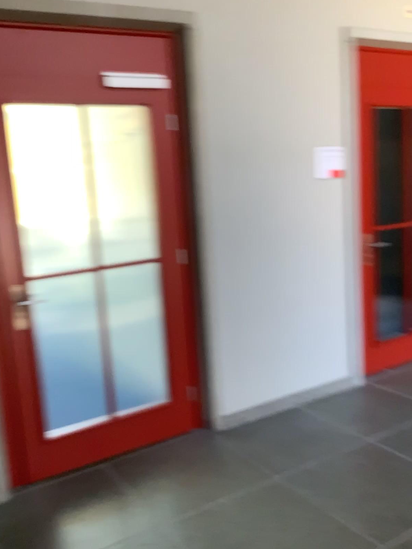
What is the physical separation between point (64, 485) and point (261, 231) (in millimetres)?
1858

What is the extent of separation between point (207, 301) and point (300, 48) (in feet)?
5.61

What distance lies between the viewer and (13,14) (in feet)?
8.61

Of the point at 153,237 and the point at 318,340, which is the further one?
the point at 318,340

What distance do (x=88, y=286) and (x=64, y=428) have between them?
79 cm

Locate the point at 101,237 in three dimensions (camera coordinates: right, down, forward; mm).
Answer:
(-576, -206, 3049)

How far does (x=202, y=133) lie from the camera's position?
127 inches

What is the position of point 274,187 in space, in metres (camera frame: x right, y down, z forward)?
(0.44, -0.55, 3.55)

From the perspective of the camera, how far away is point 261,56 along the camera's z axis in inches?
133

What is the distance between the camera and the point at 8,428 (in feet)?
9.44

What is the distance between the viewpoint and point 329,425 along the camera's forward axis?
3.46 meters

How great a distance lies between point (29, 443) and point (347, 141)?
9.06 ft

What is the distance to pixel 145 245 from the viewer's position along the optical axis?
3.21 meters

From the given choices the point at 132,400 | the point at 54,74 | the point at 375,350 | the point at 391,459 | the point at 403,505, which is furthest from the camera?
the point at 375,350

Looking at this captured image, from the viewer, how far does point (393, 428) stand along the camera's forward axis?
11.1 feet

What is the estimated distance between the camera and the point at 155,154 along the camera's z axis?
10.4ft

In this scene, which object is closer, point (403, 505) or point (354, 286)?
point (403, 505)

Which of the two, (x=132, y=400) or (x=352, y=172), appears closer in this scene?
(x=132, y=400)

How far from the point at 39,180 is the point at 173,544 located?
1.85m

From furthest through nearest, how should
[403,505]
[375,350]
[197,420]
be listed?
[375,350], [197,420], [403,505]

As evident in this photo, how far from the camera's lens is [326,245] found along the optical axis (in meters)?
3.83

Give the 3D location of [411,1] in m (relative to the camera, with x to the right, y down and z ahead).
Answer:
(1.47, -1.95, 3.99)

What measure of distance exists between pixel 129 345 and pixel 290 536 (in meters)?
1.32
